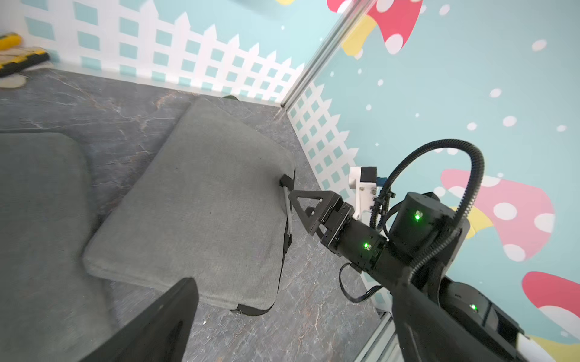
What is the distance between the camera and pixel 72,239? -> Around 10.3 inches
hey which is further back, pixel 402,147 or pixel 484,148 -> Pixel 402,147
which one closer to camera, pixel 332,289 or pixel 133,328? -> Pixel 133,328
